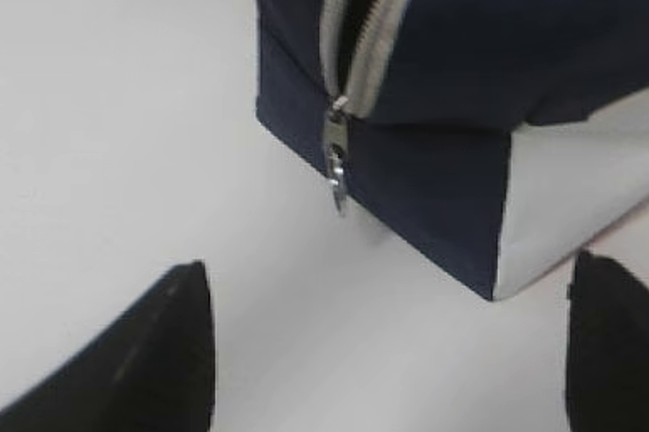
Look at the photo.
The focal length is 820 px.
* **jaw alignment to the tall navy-blue fabric lunch bag seen at (562,24) (cm; use signs: + is right and up):** 4.3, 1.8
* **depth of the tall navy-blue fabric lunch bag seen at (562,24) (cm):** 19.5
